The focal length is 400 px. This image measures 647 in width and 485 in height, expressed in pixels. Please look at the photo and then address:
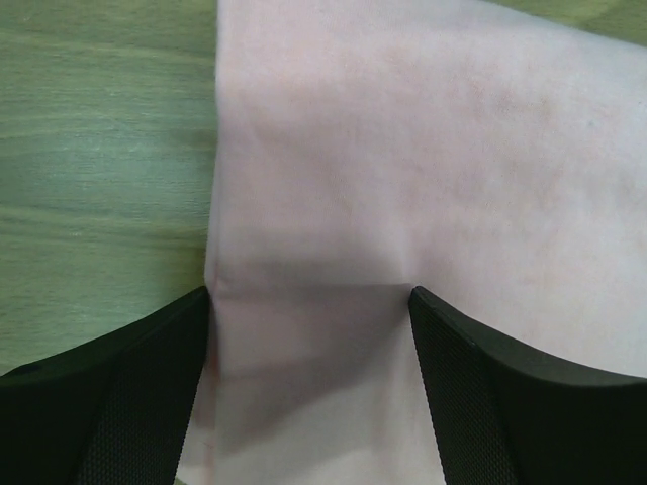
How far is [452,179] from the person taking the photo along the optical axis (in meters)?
0.145

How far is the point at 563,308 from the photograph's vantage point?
155mm

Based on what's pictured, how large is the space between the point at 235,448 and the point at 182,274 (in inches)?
2.66

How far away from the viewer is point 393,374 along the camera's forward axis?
0.492 feet

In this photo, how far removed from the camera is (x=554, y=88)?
0.481 ft

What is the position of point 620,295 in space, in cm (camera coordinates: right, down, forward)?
(11.9, 1.9, 15.8)

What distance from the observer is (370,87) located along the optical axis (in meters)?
0.139

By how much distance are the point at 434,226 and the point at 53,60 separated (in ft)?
0.465

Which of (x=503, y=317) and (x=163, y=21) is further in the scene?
(x=503, y=317)

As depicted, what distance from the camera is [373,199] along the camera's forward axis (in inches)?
5.61

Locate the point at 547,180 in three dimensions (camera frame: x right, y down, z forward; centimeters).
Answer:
(8.4, -2.5, 14.9)

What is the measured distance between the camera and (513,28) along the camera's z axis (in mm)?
144

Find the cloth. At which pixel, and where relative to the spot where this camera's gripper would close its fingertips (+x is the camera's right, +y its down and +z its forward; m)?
(424, 152), offset (0.042, -0.053, -0.006)

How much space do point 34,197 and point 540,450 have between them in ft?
0.530

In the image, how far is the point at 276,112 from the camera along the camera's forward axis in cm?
13.7

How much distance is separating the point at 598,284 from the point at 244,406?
0.146 m
